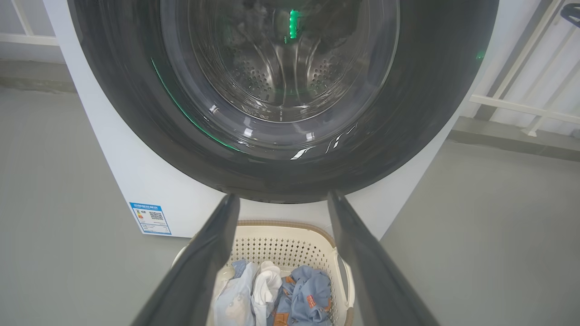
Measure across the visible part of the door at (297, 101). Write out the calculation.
Physical size: about 43.9 cm
Edge pixels: (109, 101), (461, 101)
Size in the image = 461 - 109 = 352 px
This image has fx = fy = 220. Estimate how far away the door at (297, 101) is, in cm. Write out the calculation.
Distance = focal length * physical size / size in the image = 220 * 43.9 / 352 = 27.4 cm
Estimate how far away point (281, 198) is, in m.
0.382
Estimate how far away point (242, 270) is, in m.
0.429
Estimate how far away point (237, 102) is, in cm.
36.0
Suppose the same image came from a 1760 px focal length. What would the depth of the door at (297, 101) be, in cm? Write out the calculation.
Distance = focal length * physical size / size in the image = 1760 * 43.9 / 352 = 219.5 cm
